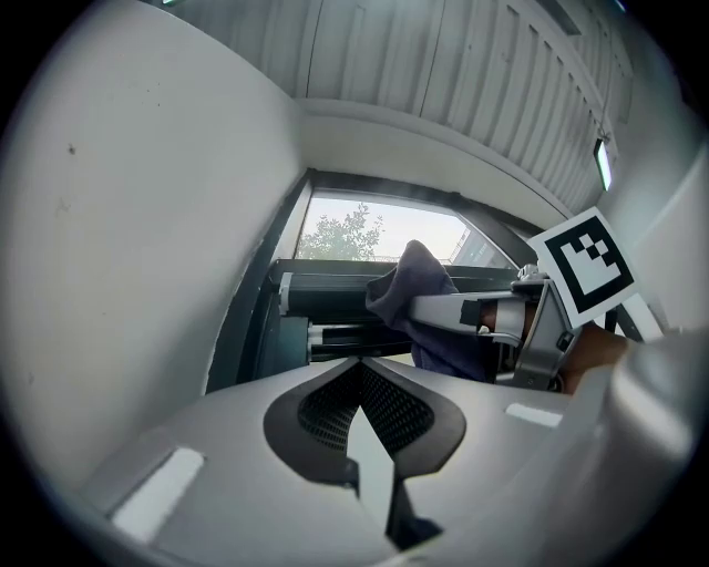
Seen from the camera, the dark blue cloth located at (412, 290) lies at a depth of 16 cm.
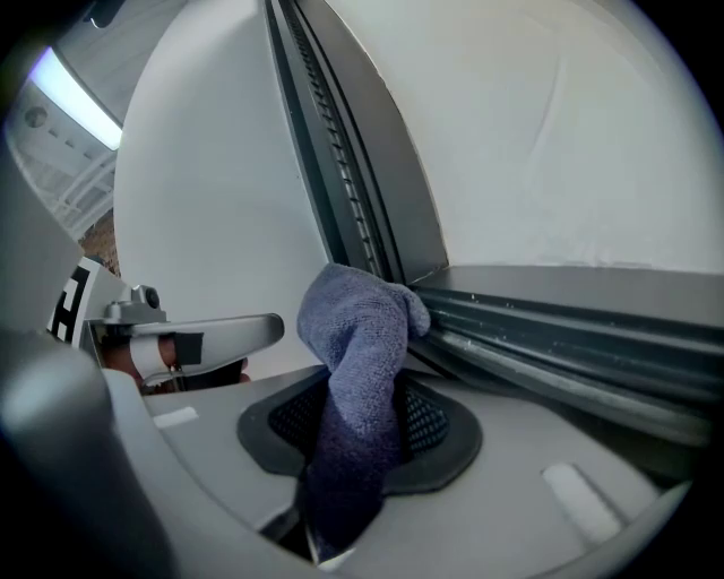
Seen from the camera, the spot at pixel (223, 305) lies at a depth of 18 cm.
